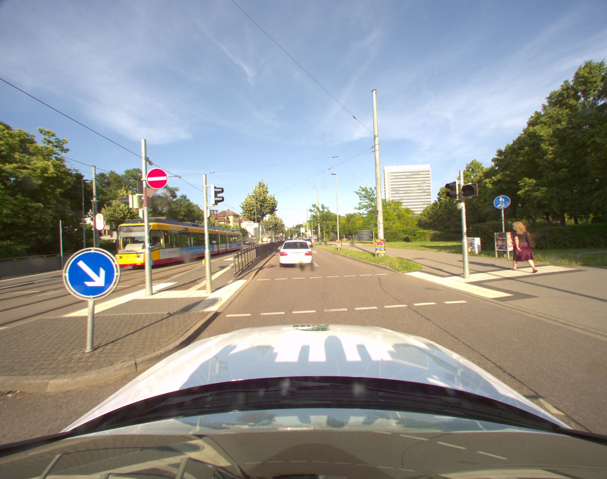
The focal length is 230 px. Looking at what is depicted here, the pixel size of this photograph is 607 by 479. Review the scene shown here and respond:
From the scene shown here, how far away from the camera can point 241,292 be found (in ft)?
22.0

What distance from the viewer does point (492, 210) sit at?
3080 centimetres

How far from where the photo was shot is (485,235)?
15168 mm

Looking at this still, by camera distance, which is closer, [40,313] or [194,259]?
[40,313]

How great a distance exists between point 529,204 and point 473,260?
13.2 m

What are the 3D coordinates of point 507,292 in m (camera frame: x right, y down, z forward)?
(4.83, 1.30, 5.48)

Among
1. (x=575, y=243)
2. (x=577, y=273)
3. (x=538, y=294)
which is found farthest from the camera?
(x=575, y=243)

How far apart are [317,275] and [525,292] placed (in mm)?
6199

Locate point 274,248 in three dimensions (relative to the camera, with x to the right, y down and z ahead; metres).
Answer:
(-4.75, 1.46, 32.77)

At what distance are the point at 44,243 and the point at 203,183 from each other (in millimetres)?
25154

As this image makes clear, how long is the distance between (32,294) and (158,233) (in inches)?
301

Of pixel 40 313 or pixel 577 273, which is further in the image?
pixel 577 273

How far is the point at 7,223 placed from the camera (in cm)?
1824

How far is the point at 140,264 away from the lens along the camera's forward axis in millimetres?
13646

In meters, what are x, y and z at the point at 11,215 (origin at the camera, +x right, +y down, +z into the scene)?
(-23.47, -1.80, 17.98)

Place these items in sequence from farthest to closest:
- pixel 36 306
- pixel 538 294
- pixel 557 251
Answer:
1. pixel 557 251
2. pixel 36 306
3. pixel 538 294

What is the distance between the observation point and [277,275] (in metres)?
9.90

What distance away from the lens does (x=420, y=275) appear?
27.6ft

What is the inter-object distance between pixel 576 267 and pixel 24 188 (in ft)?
117

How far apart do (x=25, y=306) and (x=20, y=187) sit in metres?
22.9

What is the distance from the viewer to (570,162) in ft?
57.1

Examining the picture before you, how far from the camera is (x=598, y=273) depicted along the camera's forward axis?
246 inches

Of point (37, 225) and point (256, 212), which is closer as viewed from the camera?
point (256, 212)
